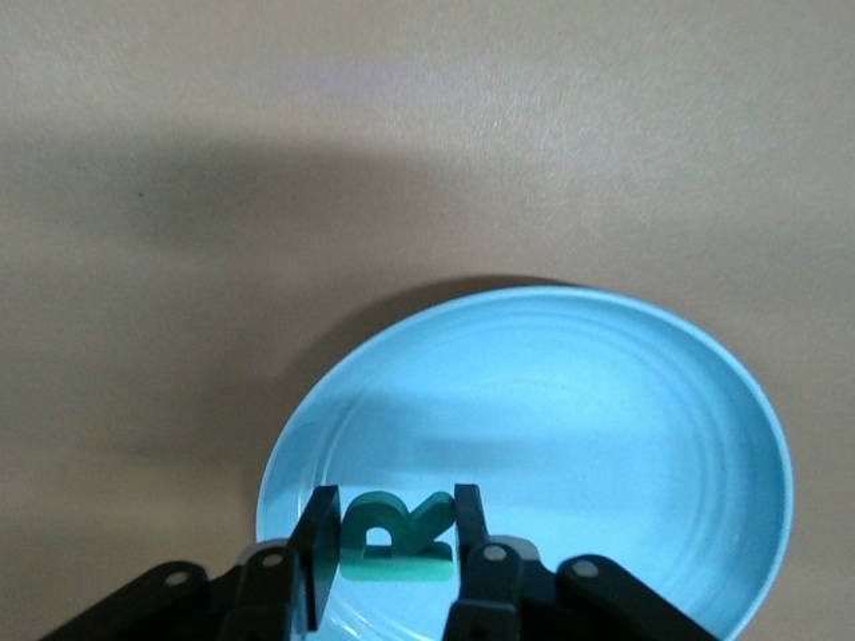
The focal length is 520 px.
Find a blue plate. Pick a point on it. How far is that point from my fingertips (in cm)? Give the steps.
Where the fingertips would meet: pixel (396, 510), depth: about 16.4 cm
Blue plate: pixel (612, 434), depth: about 19.7 cm
Ahead = object depth - fingertip depth = 19.7 - 16.4 = 3.3 cm
Right of the fingertips: about 8.0 cm
Down from the fingertips: about -1.7 cm
Total distance = sqrt(ahead^2 + right^2 + down^2) = sqrt(3.3^2 + 8.0^2 + (-1.7)^2) = 8.8 cm
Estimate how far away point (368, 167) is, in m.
0.17
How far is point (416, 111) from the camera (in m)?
0.17
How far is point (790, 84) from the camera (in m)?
0.17
